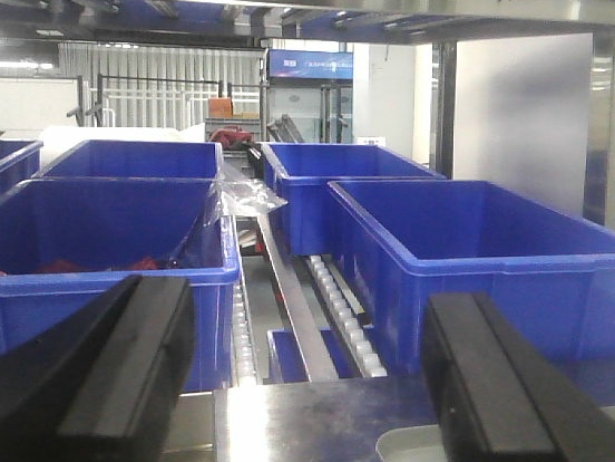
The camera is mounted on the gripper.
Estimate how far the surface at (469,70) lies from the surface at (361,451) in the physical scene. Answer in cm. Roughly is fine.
112 cm
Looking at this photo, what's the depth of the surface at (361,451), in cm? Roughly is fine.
53 cm
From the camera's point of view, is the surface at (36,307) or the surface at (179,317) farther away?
the surface at (36,307)
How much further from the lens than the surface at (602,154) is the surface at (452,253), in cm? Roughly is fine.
26 cm
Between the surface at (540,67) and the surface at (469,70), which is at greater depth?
the surface at (469,70)
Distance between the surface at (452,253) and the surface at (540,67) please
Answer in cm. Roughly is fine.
41 cm
